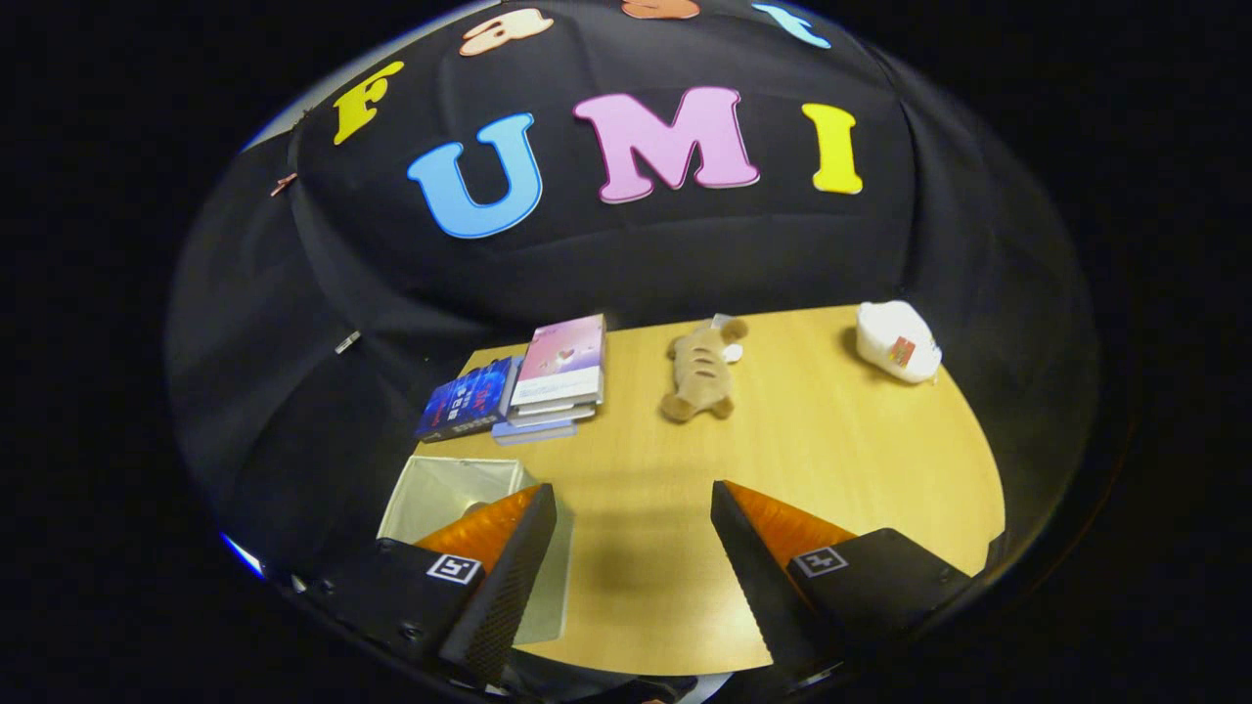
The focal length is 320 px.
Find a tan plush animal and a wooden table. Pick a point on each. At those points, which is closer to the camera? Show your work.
Tan plush animal: at (700, 369), depth ≈ 53.4 cm
Wooden table: at (840, 460), depth ≈ 37.9 cm
Depths: 37.9 < 53.4
Answer: wooden table
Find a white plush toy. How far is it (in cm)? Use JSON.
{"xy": [896, 343], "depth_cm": 40.2}
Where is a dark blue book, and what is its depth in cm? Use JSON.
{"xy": [469, 398], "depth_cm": 60.9}
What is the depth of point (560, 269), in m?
0.741
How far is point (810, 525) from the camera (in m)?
0.091
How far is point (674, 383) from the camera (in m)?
0.613
